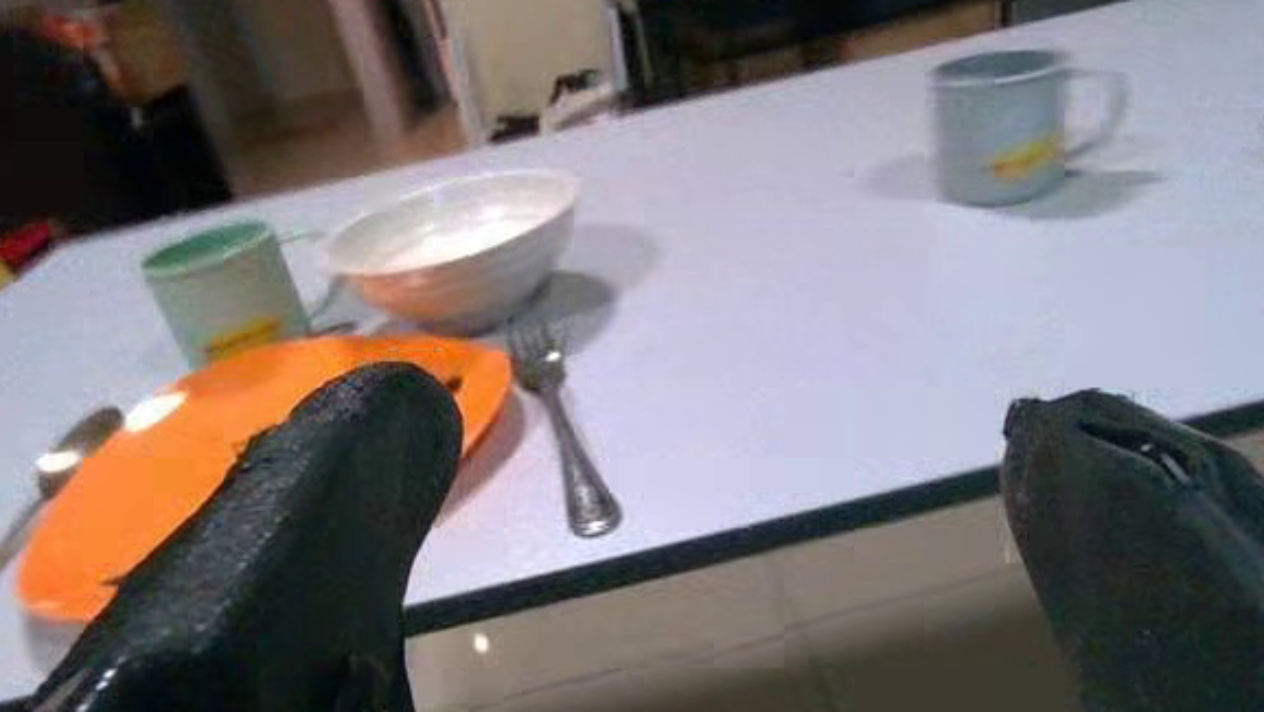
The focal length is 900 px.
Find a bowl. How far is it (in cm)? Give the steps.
Pixel: (447, 274)
Opposite edges: (364, 298), (573, 206)
Apparent size = √((573 - 364)² + (298 - 206)²) = 228 px
Actual size ≈ 12.7 cm
Distance from the camera = focal length × actual size / apparent size = 900 × 12.7 / 228 = 50.1 cm
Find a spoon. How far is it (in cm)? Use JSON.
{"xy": [97, 428], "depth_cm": 49.5}
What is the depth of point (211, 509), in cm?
6.7
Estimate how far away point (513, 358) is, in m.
0.481
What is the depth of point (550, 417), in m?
0.431
